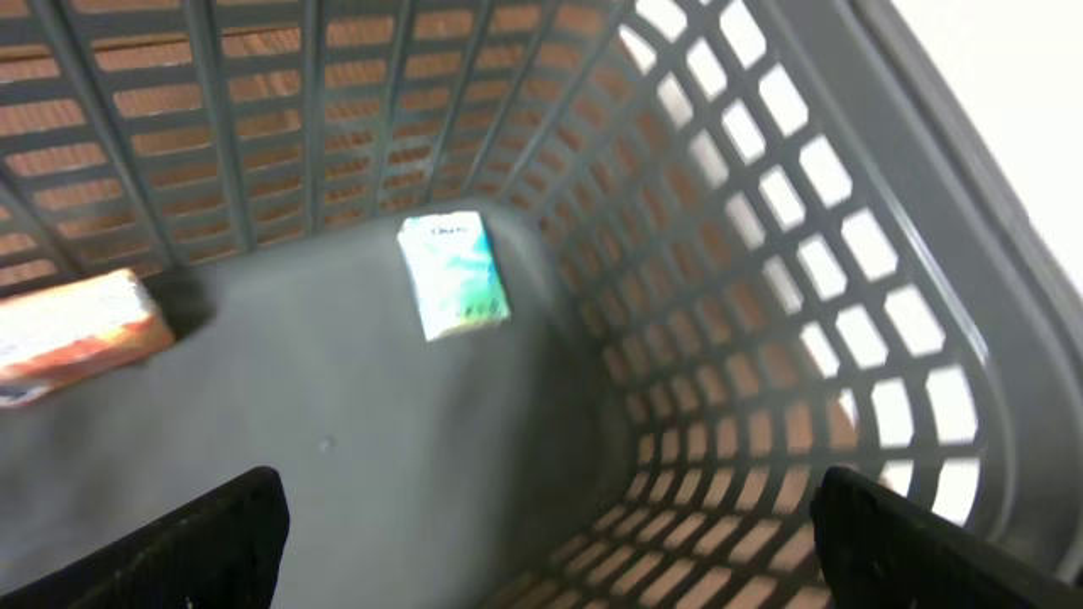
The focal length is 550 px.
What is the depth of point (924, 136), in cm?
19.6
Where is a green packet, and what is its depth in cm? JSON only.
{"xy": [461, 295], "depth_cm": 33.9}
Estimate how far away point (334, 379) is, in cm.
31.1
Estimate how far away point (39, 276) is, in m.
0.237
